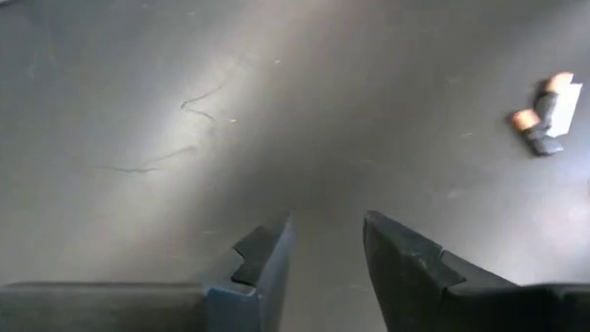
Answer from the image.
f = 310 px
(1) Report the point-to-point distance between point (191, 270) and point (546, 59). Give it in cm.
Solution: 33.9 centimeters
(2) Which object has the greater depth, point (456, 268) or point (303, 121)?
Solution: Point (303, 121)
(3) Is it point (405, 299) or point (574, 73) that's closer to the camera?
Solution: Point (405, 299)
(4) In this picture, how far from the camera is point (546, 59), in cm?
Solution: 26.5 centimeters
